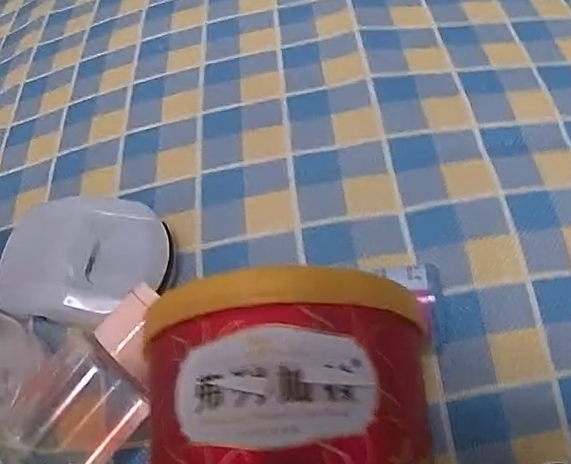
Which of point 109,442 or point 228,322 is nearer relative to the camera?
point 228,322

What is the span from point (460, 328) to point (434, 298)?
0.010 meters

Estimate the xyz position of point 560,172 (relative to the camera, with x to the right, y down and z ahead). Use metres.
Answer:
(0.079, -0.020, 0.143)

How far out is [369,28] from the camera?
0.187m

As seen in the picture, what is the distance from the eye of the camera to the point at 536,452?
10.6 centimetres

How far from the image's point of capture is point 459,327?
125mm

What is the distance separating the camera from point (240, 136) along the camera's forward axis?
0.169m

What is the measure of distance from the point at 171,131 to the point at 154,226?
1.58 inches

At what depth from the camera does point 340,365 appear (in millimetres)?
85

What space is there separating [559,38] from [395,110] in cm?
7.4

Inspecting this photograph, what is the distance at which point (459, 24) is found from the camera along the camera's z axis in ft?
0.598

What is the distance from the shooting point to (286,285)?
90 mm

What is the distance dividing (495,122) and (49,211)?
0.139 m

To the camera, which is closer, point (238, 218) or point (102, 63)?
point (238, 218)

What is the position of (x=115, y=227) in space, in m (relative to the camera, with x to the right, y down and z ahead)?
(-0.049, -0.002, 0.153)

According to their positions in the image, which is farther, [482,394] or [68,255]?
[68,255]

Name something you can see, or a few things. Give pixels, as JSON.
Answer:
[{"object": "clear bottle", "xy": [63, 421]}, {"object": "round clear lid", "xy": [82, 256]}]

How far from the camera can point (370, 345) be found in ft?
0.292
